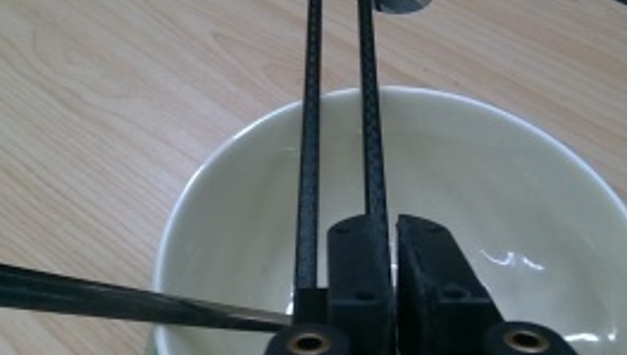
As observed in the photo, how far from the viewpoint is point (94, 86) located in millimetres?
261

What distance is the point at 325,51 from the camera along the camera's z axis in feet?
0.928

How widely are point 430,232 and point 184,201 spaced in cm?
6.4

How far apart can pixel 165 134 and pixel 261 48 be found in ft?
0.246

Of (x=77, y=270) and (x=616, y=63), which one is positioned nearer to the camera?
(x=77, y=270)

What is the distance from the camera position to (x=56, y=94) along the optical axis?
25.7cm

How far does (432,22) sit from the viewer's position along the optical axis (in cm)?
30.1

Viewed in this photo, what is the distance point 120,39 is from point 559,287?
0.244m

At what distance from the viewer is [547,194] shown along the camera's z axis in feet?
0.492

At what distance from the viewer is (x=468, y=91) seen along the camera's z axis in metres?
0.266

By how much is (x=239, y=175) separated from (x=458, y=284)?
8.2 cm

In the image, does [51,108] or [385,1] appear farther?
[385,1]

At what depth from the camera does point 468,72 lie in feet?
0.900

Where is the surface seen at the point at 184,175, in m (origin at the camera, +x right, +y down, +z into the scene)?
(-0.055, -0.001, 0.228)

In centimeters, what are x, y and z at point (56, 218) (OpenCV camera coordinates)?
(-10.3, 1.7, 21.2)

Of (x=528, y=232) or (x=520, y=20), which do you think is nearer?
(x=528, y=232)

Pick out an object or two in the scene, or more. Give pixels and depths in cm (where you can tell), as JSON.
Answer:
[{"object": "white bowl", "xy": [575, 246], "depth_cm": 14.4}, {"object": "chopsticks", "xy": [370, 91]}]

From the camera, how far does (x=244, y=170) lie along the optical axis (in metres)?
0.147
